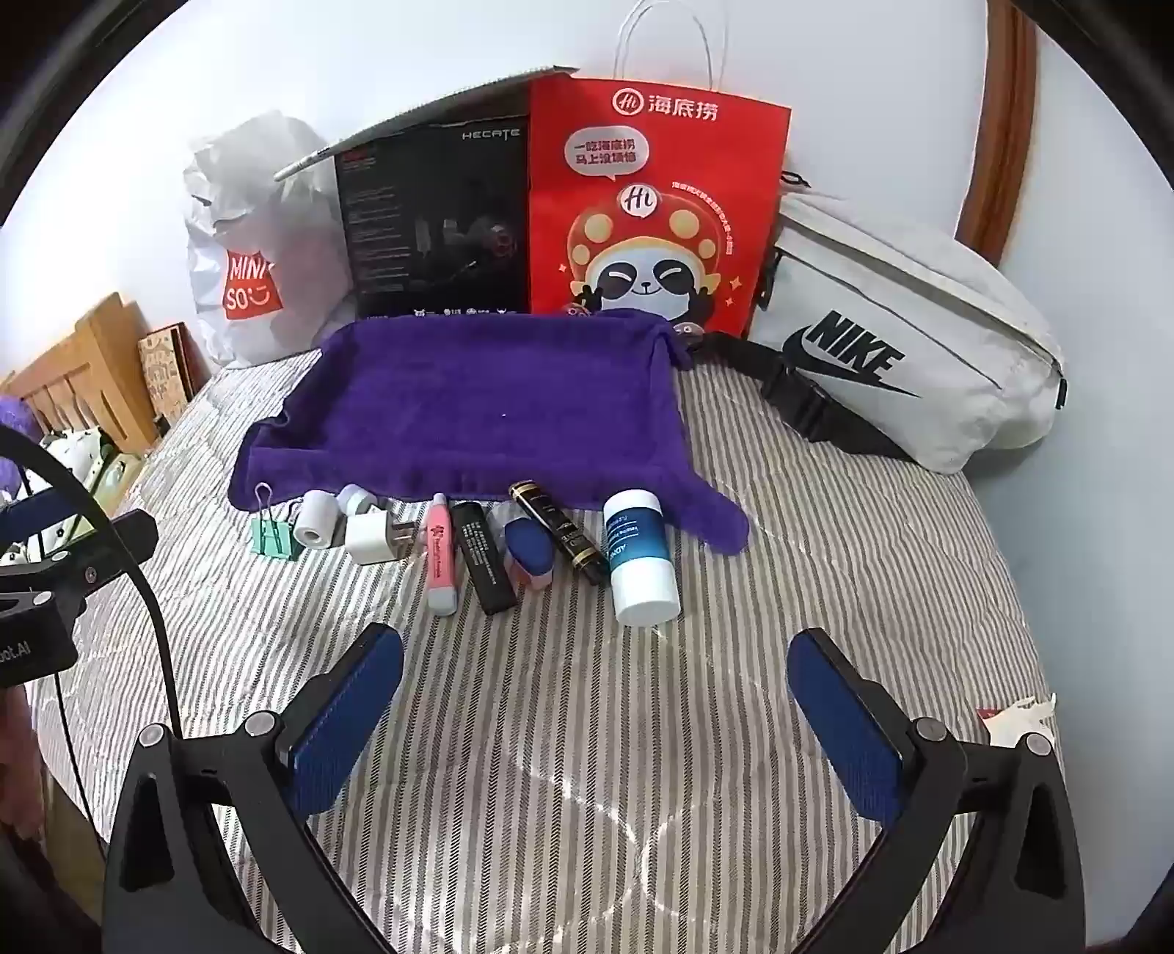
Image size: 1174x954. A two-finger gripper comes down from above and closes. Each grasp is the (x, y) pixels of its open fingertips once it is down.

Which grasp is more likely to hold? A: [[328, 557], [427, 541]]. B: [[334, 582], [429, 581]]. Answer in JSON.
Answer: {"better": "A", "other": "misses"}

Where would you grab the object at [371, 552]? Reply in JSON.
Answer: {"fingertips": [[340, 547], [414, 545]]}

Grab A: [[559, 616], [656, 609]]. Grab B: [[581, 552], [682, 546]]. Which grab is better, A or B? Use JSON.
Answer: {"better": "B", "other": "finger_hits_object"}

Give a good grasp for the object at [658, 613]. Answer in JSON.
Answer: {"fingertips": [[590, 571], [679, 564]]}

